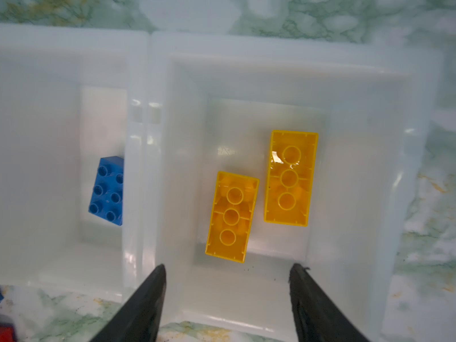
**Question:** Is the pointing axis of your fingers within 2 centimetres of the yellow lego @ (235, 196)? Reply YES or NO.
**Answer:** YES

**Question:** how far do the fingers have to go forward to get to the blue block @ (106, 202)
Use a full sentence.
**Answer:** The axial distance from the jaws to the blue block @ (106, 202) is 7.2 centimetres.

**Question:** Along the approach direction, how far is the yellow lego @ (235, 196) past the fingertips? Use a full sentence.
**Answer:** Along the gripper's pointing direction, the yellow lego @ (235, 196) lies ahead of the fingertips by 5.9 centimetres.

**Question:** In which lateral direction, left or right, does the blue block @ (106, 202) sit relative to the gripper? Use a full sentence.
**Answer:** To bring the tool in line with the blue block @ (106, 202), nudge it left.

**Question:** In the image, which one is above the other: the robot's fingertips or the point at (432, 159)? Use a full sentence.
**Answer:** The point at (432, 159) appears above the robot's fingertips in the image.

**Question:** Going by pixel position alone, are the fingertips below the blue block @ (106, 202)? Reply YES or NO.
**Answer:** YES.

